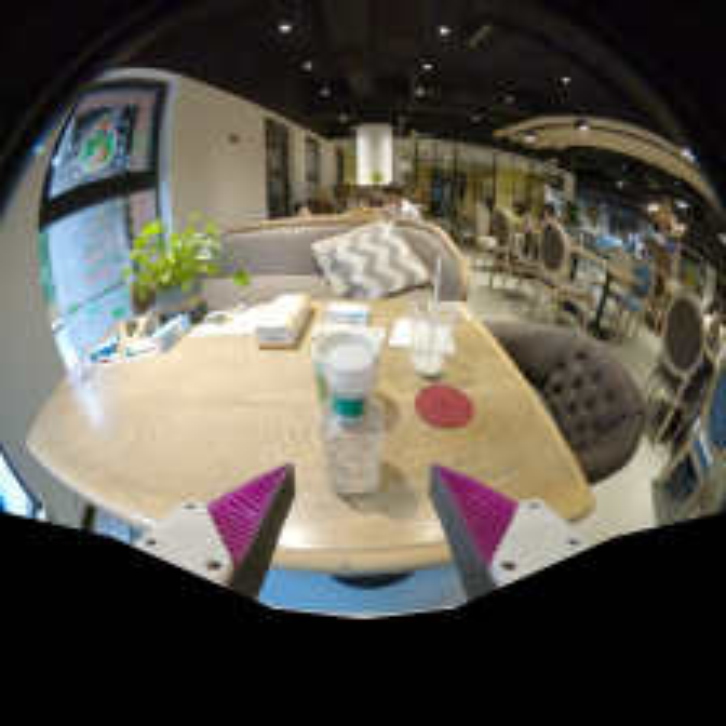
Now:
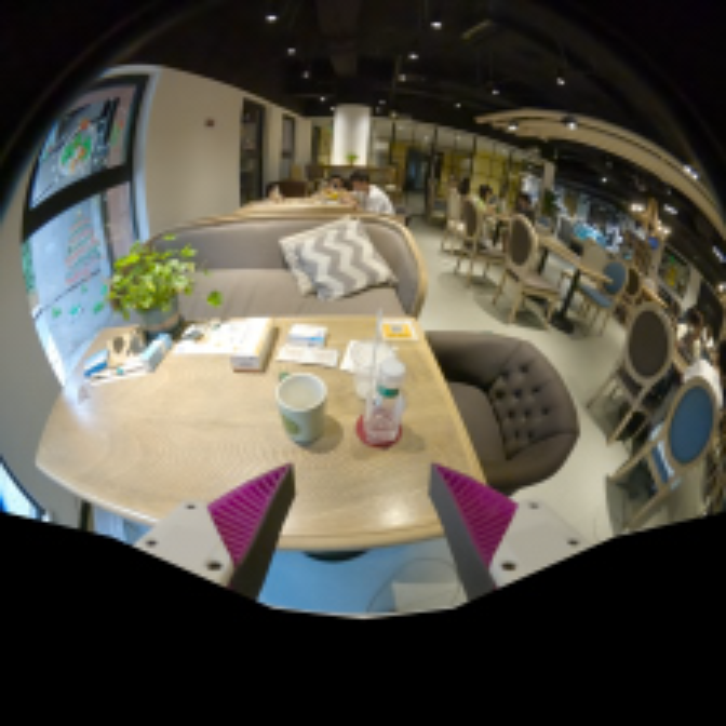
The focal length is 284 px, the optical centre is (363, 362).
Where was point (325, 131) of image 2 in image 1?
[348, 154]
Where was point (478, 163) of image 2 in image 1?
[500, 180]
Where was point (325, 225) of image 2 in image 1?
[359, 228]
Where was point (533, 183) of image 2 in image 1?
[554, 196]
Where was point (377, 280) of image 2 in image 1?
[416, 280]
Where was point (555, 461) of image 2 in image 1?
[628, 448]
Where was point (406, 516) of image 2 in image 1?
hidden
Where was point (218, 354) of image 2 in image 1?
[243, 334]
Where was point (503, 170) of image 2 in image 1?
[525, 185]
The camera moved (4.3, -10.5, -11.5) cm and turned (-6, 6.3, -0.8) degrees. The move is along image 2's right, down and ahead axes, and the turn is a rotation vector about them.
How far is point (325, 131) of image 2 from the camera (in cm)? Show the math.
Same point in image 1: (348, 154)
Lens distortion: too large to triangulate
Estimated depth ≈ 460.6 cm
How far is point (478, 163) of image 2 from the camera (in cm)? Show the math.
Same point in image 1: (500, 180)
Lens distortion: too large to triangulate
Estimated depth ≈ 483.3 cm
